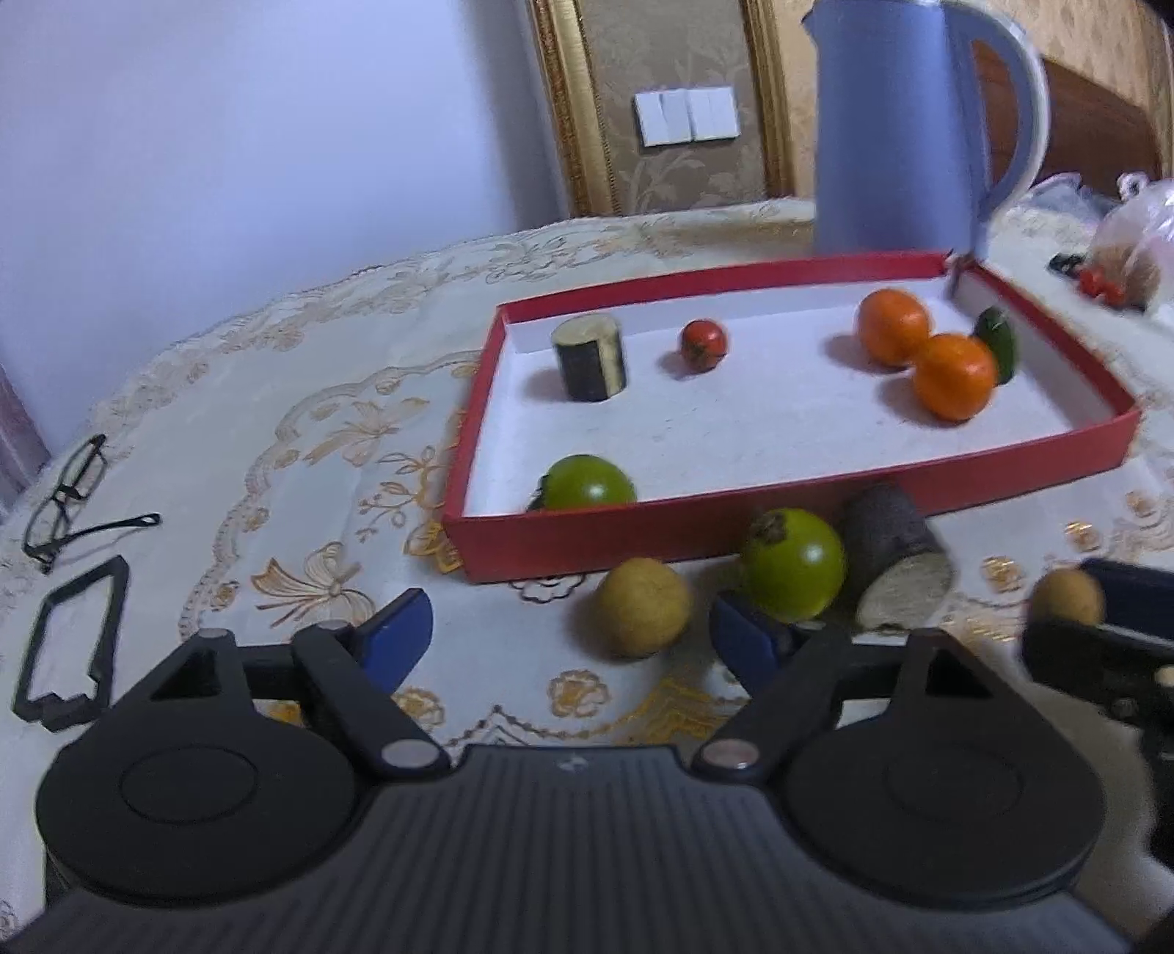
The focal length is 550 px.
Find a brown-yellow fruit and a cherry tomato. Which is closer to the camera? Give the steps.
Brown-yellow fruit: pixel (642, 601), depth ≈ 15.4 cm
Cherry tomato: pixel (703, 339), depth ≈ 26.7 cm
Comparison: 15.4 < 26.7
Closer to the camera: brown-yellow fruit
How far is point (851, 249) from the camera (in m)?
0.358
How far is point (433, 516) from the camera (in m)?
0.233
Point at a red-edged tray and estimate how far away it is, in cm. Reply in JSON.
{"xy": [792, 422], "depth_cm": 23.6}
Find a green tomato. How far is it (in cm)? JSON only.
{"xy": [792, 558], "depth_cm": 13.5}
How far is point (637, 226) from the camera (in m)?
0.538
